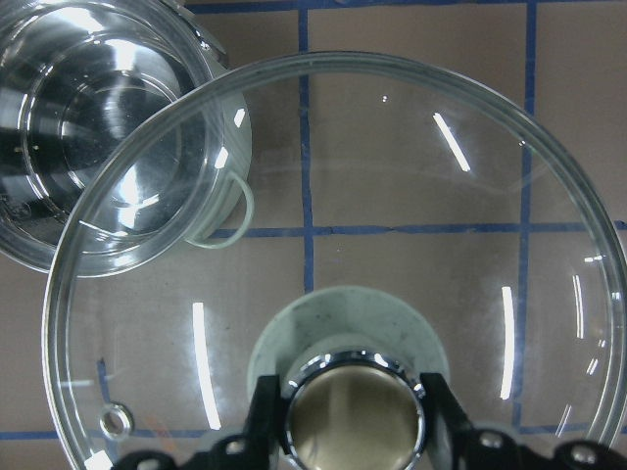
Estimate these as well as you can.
Query: Please report the distance between the lens and the spot at pixel x=458, y=61. In m, please. No need to be exact. Format: JSON
Result: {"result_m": 0.47}
Query: depth of the spot at pixel x=393, y=339
In m, please. No need to be exact. Format: JSON
Result: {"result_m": 0.16}
Query: what is distance between the spot at pixel x=148, y=141 and the spot at pixel x=69, y=263
In m, please. No need to be exact. Format: JSON
Result: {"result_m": 0.06}
Query: Now determine: the spot at pixel x=69, y=263 or the spot at pixel x=504, y=210, which is farther from the camera? Format: JSON
Result: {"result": "spot at pixel x=504, y=210"}
Query: What is the true 3D distance from the spot at pixel x=458, y=61 to the spot at pixel x=462, y=304? In m, please. No need to be exact. Format: JSON
Result: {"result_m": 0.26}
Query: Could you figure out which of the spot at pixel x=148, y=141 and the spot at pixel x=416, y=121 is farther away? Format: JSON
Result: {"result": "spot at pixel x=416, y=121"}
Query: Camera-to-spot at pixel x=462, y=304 range? In m, please. No need to be exact. Format: JSON
Result: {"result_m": 0.50}
